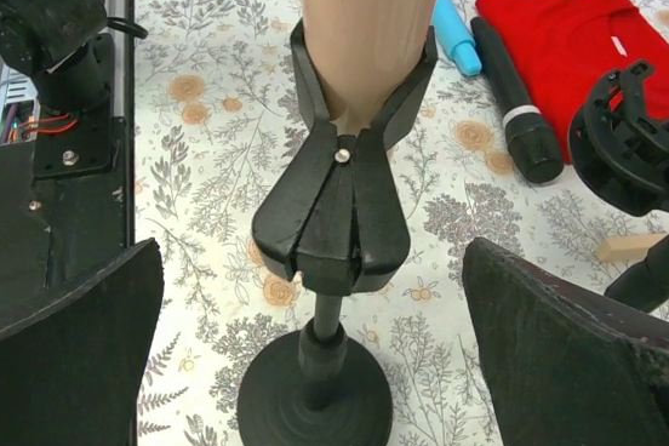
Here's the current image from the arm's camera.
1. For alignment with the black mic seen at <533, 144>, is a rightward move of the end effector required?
Yep
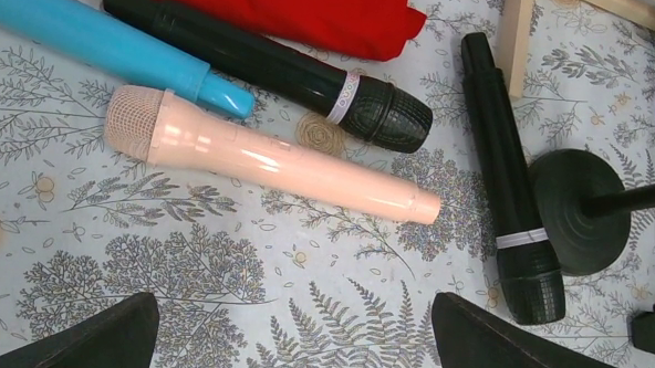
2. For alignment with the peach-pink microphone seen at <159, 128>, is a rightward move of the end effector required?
Nope
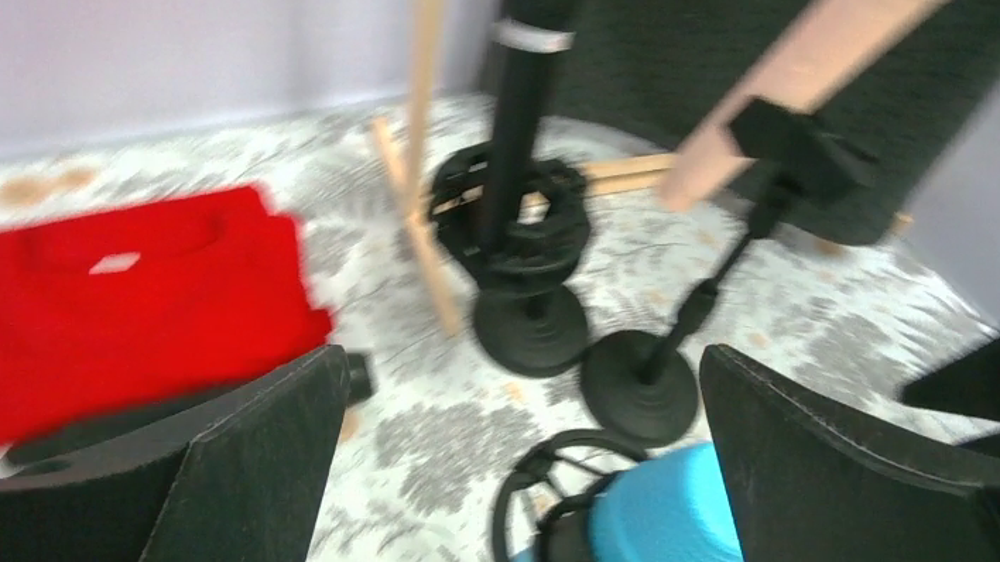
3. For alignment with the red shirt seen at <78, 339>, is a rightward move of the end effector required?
Nope
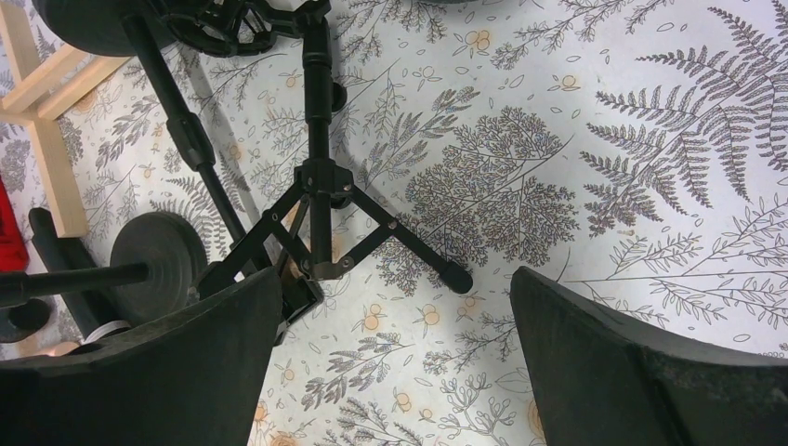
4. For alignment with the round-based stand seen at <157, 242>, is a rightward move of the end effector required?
Nope
